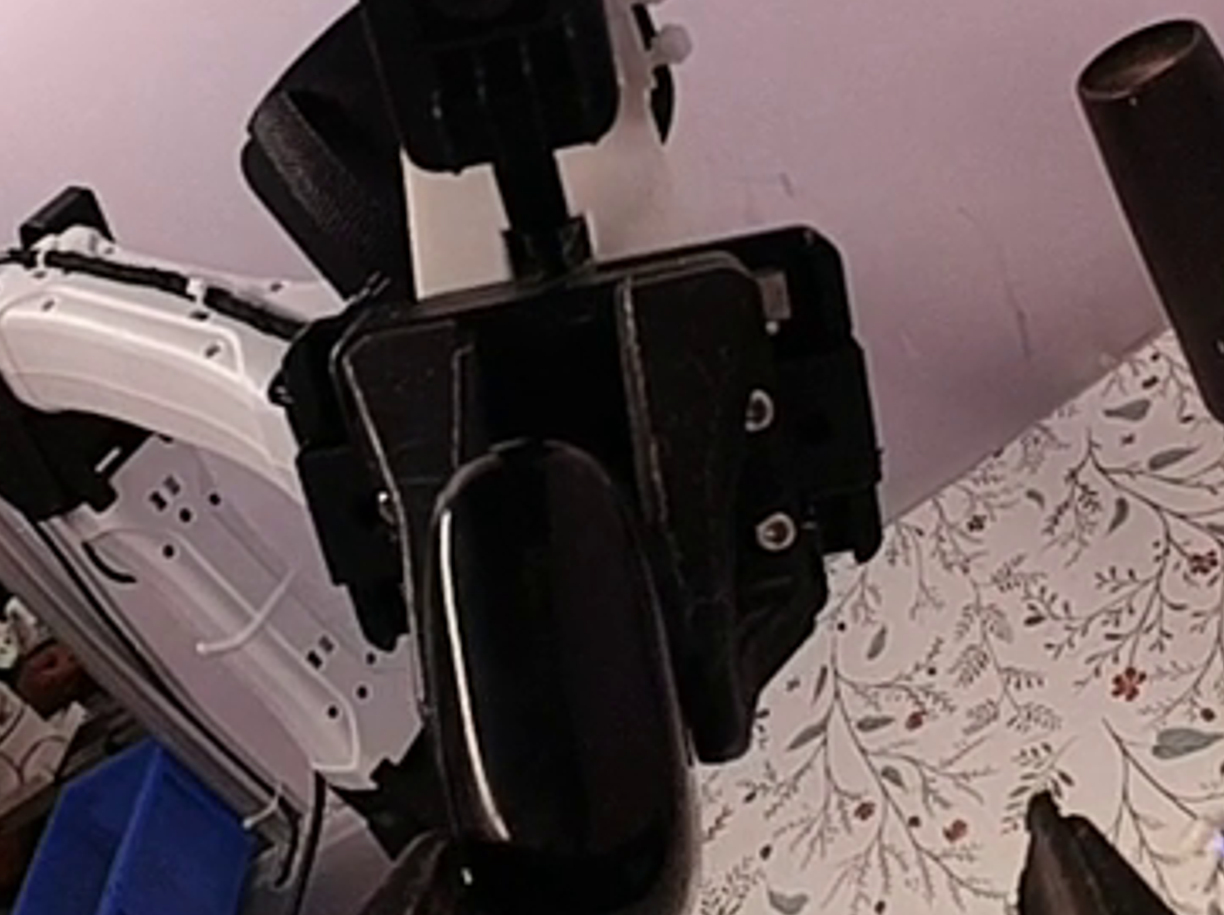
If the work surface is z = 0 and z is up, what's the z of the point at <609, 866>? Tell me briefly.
Measured up from the work surface, the point at <609, 866> is at 34.2 cm.
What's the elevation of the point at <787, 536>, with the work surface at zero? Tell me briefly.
Measured up from the work surface, the point at <787, 536> is at 30.1 cm.
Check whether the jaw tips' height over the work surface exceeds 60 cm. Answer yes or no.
No
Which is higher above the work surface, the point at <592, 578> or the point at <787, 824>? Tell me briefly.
Of the point at <592, 578> and the point at <787, 824>, the point at <592, 578> is higher.
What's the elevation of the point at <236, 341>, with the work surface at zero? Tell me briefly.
The point at <236, 341> is 36.3 cm above the work surface.
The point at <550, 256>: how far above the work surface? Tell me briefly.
The point at <550, 256> is 36.1 cm above the work surface.
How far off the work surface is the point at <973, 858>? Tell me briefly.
Relative to the work surface, the height of the point at <973, 858> is 0.0 cm.
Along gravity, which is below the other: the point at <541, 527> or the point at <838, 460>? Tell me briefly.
Of the point at <541, 527> and the point at <838, 460>, the point at <838, 460> is lower.
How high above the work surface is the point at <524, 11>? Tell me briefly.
Measured up from the work surface, the point at <524, 11> is at 39.9 cm.
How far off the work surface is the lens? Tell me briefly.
The lens's height over the work surface is 40.4 cm.
